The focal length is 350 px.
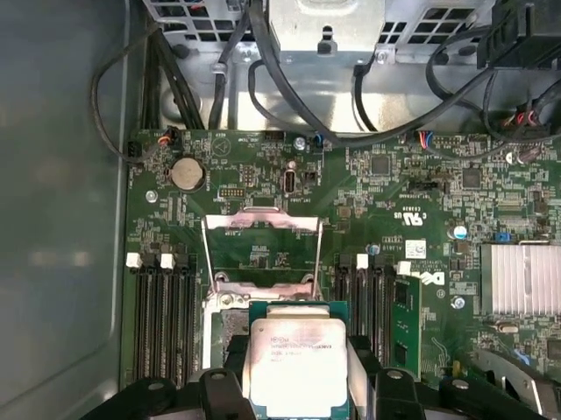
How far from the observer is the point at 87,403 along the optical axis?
0.616 ft

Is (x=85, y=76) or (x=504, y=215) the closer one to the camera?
(x=85, y=76)

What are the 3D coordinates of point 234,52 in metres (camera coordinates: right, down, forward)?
(-0.030, -0.111, 0.238)

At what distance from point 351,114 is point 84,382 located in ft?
0.744

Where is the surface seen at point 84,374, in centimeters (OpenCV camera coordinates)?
(-10.3, 8.6, 18.3)

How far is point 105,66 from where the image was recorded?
0.625ft

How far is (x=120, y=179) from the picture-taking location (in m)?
0.218

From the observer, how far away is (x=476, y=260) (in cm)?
21.7

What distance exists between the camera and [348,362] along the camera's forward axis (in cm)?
15.0

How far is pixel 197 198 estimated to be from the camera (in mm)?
223

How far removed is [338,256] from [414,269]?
0.053 meters

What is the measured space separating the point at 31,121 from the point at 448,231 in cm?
22.7

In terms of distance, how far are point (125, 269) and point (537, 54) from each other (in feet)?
0.830

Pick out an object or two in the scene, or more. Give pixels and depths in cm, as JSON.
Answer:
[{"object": "cpu cover", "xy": [237, 220], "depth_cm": 22.0}, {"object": "finned heatsink", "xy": [521, 278], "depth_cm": 20.6}]

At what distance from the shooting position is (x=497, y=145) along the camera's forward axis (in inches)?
8.48

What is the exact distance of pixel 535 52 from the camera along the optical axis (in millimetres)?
162

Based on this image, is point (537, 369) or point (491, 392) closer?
point (491, 392)
